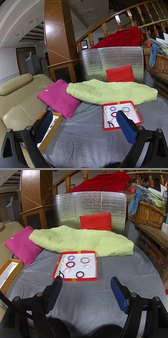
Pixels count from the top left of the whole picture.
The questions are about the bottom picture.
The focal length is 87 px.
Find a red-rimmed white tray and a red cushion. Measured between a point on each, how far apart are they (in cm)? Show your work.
Red-rimmed white tray: at (95, 262), depth ≈ 56.8 cm
Red cushion: at (95, 221), depth ≈ 103.7 cm
Offset across the image ≈ 47.3 cm
Depth offset = 103.7 - 56.8 = 46.9 cm
Total distance = √(offset across the image² + depth offset²) = √(47.3² + 46.9²) = 66.6 cm
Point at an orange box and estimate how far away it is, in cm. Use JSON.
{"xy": [18, 267], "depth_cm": 53.2}
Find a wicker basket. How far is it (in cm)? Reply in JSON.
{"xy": [146, 214], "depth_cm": 57.0}
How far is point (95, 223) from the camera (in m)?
1.040
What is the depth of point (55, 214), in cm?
111.6
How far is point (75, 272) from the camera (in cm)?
52.7
